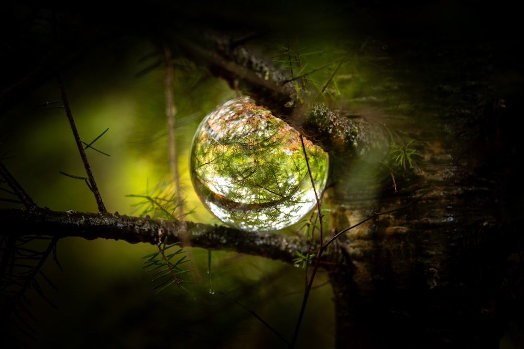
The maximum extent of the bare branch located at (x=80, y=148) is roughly 8.2 centimeters.
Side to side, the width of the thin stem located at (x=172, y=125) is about 0.4 centimeters.
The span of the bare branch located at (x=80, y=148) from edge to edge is 0.3 centimeters.
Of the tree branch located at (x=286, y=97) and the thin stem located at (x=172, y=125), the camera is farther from the thin stem.
